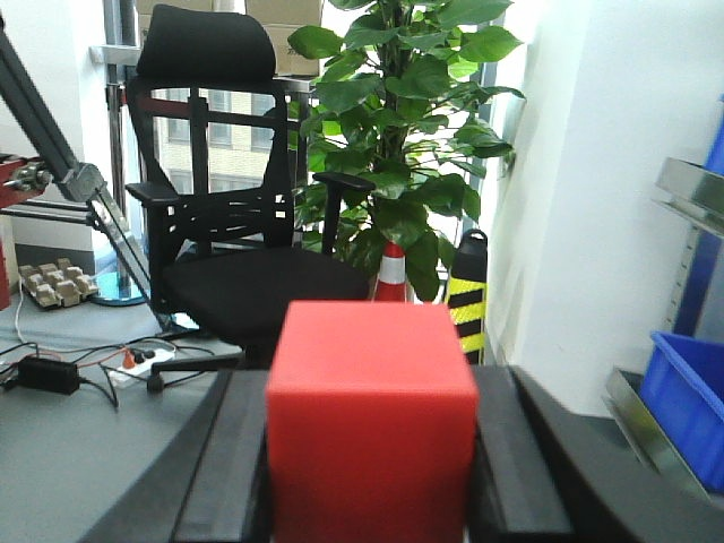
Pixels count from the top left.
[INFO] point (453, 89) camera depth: 1.77 meters
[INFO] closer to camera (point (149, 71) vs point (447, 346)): point (447, 346)
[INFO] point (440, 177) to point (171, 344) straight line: 1.17 meters
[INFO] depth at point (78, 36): 2.23 meters
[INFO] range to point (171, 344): 2.10 meters
